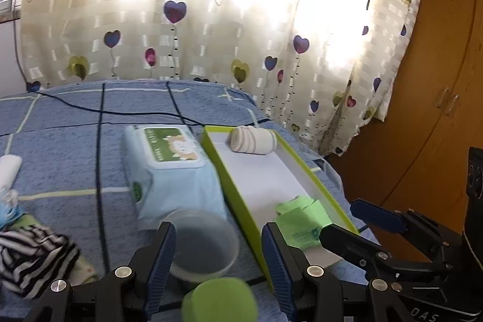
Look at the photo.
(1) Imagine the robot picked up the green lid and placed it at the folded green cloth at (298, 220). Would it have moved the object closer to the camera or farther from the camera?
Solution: farther
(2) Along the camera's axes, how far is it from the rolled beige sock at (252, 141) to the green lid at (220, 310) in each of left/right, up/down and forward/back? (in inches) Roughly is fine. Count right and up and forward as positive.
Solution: (-2, -6, -9)
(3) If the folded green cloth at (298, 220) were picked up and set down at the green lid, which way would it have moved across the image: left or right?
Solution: left
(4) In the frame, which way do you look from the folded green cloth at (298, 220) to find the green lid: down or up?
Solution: down
